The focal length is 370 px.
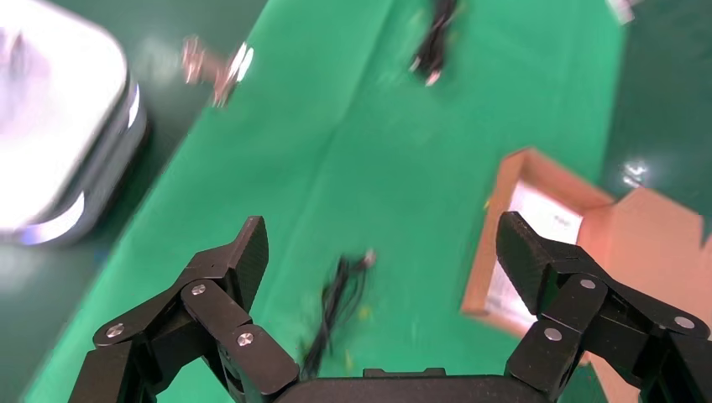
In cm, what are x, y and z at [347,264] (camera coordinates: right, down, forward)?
(-1.3, 6.7, 42.2)

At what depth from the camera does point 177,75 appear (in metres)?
0.41

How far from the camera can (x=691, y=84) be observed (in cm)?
69.8

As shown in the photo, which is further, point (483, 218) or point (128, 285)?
point (483, 218)

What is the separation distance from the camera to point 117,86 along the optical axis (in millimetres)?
350

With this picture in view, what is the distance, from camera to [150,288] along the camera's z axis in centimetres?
35.0

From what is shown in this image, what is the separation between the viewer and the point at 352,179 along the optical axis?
43.4 cm

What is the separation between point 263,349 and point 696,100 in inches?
37.17

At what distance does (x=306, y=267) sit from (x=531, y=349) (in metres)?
0.34

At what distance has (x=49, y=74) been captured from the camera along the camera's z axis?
0.33 meters

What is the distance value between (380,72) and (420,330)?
1.068 feet

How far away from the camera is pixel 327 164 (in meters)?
0.43

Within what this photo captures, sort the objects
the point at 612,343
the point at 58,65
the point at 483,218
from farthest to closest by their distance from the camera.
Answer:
1. the point at 483,218
2. the point at 58,65
3. the point at 612,343

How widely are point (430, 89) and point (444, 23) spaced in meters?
0.11

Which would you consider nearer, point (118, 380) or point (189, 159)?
point (118, 380)

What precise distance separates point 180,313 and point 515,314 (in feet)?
1.54

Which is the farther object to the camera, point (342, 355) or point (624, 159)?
point (624, 159)

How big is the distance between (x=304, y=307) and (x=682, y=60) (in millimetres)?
836

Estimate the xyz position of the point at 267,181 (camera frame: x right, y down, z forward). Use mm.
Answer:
(-99, -26, 399)

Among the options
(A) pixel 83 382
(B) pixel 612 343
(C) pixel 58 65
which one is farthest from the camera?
(C) pixel 58 65

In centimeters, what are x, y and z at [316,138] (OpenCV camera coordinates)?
(-4.9, -7.8, 42.4)

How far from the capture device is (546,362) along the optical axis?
0.240 feet

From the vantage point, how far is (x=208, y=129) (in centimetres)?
38.5
